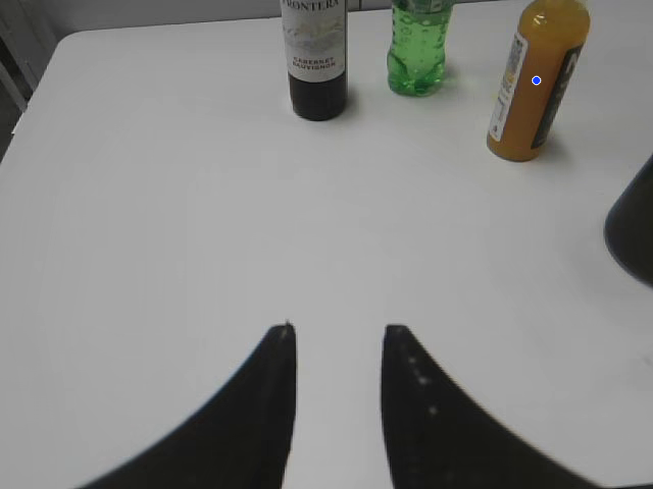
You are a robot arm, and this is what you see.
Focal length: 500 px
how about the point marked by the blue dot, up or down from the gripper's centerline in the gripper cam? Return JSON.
{"answer": "up"}
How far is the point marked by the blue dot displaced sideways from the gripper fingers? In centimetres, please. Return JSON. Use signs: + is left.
{"left_cm": -16.8}
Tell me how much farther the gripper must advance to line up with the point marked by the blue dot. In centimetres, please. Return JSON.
{"answer_cm": 33.8}
